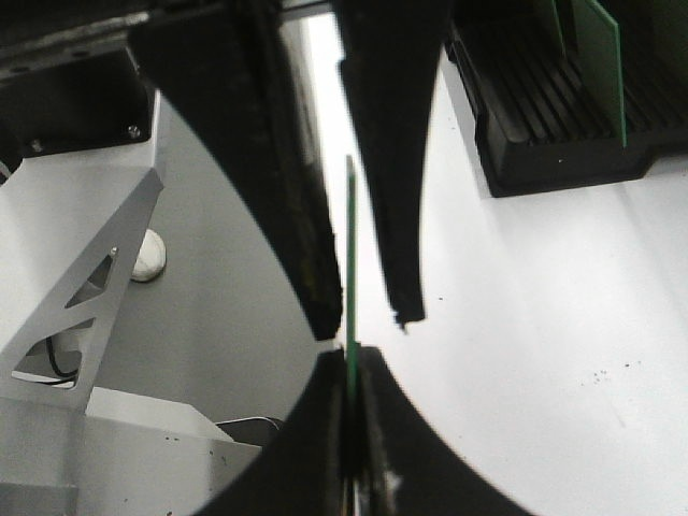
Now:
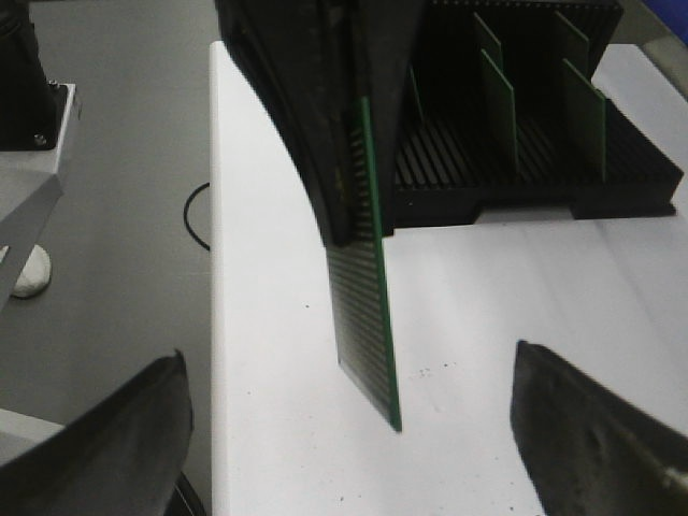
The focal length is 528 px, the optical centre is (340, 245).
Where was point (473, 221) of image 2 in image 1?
[643, 175]
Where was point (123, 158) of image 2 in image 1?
hidden
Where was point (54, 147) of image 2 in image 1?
[149, 138]
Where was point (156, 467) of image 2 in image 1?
on the gripper
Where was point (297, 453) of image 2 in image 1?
hidden
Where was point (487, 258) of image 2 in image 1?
[666, 221]
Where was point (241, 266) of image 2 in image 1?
[358, 254]
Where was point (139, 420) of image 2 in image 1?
on the gripper
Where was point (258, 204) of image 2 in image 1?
hidden
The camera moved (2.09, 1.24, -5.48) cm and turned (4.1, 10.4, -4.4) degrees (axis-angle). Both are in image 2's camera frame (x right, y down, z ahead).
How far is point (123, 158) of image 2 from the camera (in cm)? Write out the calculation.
Match in image 1: hidden, so can't triangulate
Estimated depth ≈ 143.0 cm
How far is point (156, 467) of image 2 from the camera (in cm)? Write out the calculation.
Match in image 1: it moves with the camera, so can't triangulate
Estimated depth ≈ 9.7 cm
